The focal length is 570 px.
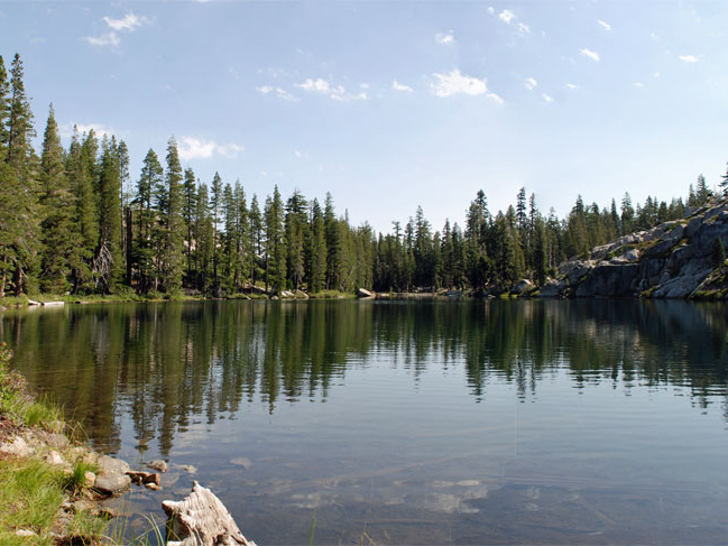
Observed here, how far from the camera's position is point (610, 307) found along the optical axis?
74229mm

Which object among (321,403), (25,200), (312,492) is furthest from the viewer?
(25,200)

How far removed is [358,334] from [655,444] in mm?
25516

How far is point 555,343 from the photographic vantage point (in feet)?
112

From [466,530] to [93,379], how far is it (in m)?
14.8

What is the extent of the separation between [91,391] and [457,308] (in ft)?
203

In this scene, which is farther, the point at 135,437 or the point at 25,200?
the point at 25,200

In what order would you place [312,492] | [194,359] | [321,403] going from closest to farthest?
[312,492], [321,403], [194,359]

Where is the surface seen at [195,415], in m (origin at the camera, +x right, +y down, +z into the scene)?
(-4.59, 3.88, 15.04)

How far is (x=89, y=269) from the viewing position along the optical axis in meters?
70.4

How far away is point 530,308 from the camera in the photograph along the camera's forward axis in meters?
76.6

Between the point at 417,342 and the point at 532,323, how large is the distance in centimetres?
1955

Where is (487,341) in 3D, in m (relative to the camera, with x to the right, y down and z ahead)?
(7.31, 4.13, 35.09)

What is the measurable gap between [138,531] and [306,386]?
1206cm

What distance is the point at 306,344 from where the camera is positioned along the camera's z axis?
1248 inches

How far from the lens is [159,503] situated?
29.7 ft

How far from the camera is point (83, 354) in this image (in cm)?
2381

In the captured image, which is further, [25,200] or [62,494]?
[25,200]

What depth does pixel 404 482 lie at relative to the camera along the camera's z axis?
10711 millimetres

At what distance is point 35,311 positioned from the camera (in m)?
48.9

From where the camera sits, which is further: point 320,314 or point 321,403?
point 320,314

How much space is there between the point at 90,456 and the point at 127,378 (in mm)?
9658

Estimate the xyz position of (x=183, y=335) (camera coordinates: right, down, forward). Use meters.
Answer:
(-10.93, 3.80, 33.29)
